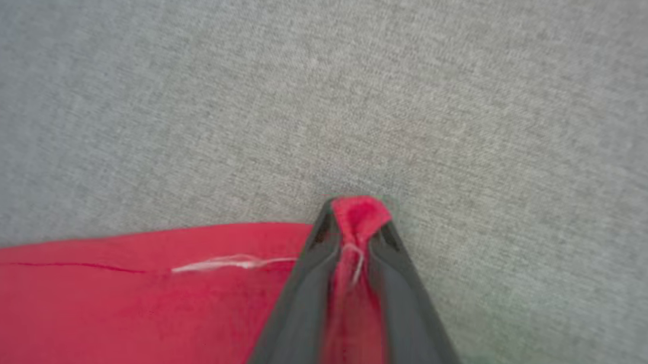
The camera is separated from the garment seen at (x=141, y=306) by 10.2 centimeters.
The spot at (x=541, y=252) appears at a camera distance of 8.2 centimeters.
Measured in 3D, the distance from the garment seen at (x=141, y=306) to the spot at (x=632, y=134) is 16.6 centimeters.
Given the spot at (x=70, y=169) and the spot at (x=506, y=338), the farther one from the lens is the spot at (x=70, y=169).
The spot at (x=61, y=326) appears at a camera distance of 10.6 centimeters.
From where the picture was taken, the spot at (x=632, y=134) is about 7.8 centimeters away.
In camera coordinates, the spot at (x=116, y=177) has a depth of 10.8 centimeters.
